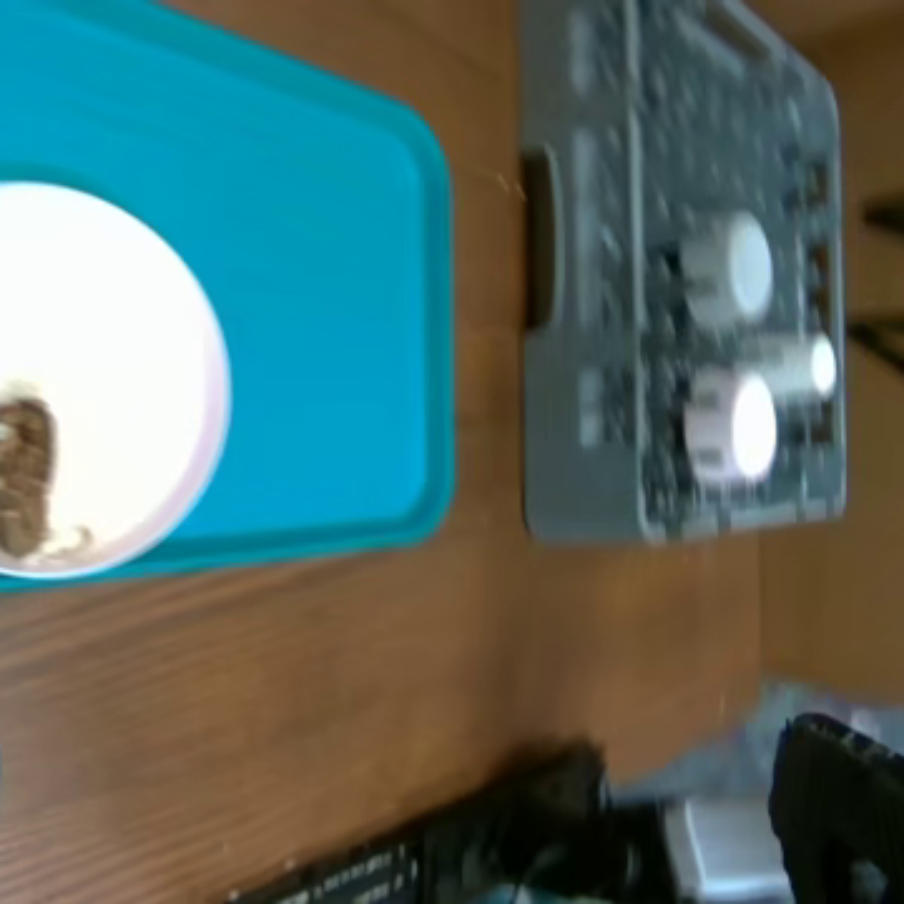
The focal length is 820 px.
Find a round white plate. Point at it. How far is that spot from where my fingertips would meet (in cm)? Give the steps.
Where the fingertips would meet: at (379, 742), depth ≈ 9.5 cm
Round white plate: at (23, 297), depth ≈ 38.7 cm
Forward = object depth - fingertip depth = 38.7 - 9.5 = 29.2 cm
Right of the fingertips ≈ -17.2 cm
Down from the fingertips ≈ -10.8 cm
Distance = √(forward² + right² + down²) = √(29.2² + (-17.2)² + (-10.8)²) = 35.6 cm
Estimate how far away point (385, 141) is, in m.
0.571
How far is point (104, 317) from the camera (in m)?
0.415
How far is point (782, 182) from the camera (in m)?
0.886
